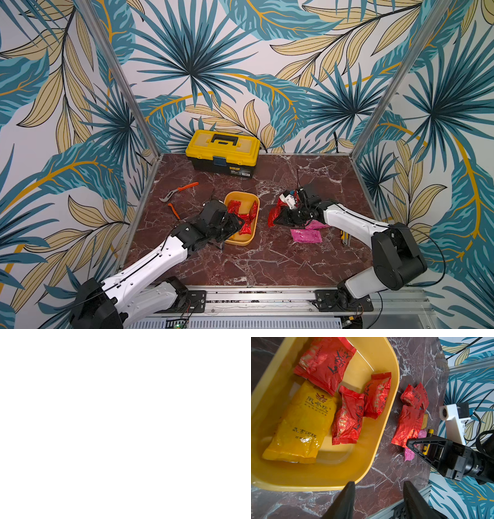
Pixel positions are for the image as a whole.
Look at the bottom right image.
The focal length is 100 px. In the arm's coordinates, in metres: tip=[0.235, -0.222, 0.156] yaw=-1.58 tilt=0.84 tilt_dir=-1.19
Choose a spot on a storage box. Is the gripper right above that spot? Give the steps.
Storage box: at (312, 479)
Spot straight below the gripper: (325, 447)
Offset right in the image ≈ -0.035 m
Offset up in the image ≈ -0.021 m
Image right, in the arm's axes = (cos(yaw), sin(yaw)) = (cos(-1.58), sin(-1.58)) = (-0.009, -1.000)
Image up, in the arm's axes = (-sin(yaw), cos(yaw)) = (1.000, -0.009)
Move = offset right × image right + offset up × image up = -0.035 × (-0.009, -1.000) + (-0.021) × (1.000, -0.009) = (-0.021, 0.035) m
Goal = tip + move = (0.235, -0.222) + (-0.021, 0.035) = (0.214, -0.187) m
Length of the move = √((-0.021)² + 0.035²) = 0.041 m
Lined up (within 0.02 m)? 0.041 ≥ 0.02, so no
